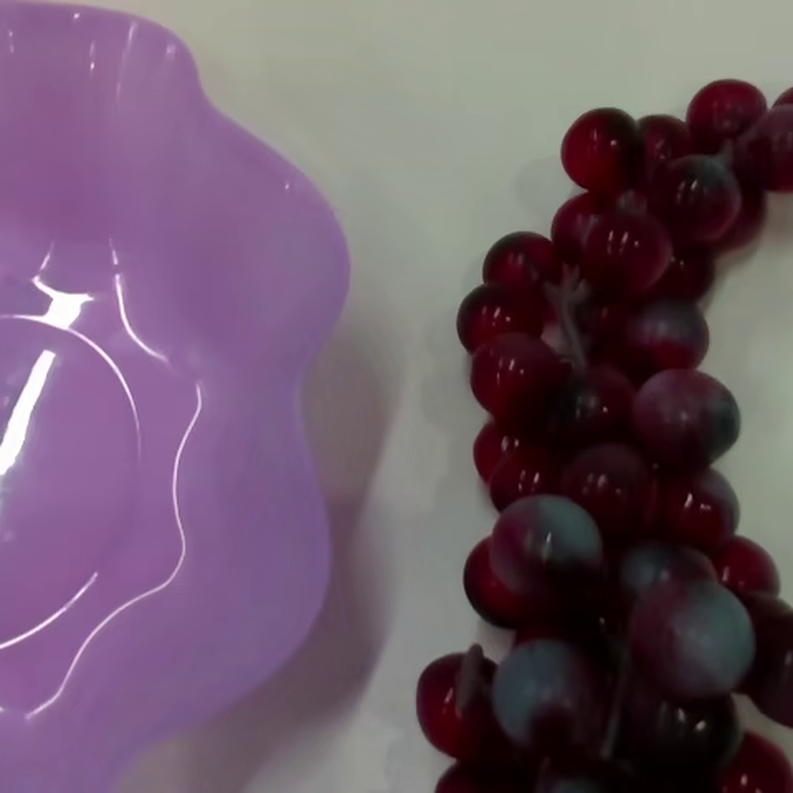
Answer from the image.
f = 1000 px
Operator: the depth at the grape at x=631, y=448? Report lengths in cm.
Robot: 19.0 centimetres.
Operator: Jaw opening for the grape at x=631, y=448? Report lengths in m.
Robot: Approximately 0.016 metres.
